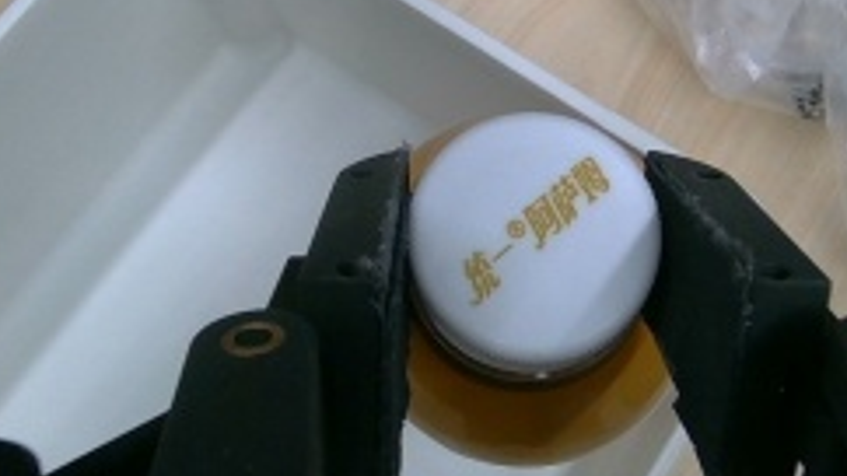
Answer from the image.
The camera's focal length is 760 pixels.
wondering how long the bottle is 45 millimetres
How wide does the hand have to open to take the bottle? 27 millimetres
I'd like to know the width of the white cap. 29 millimetres
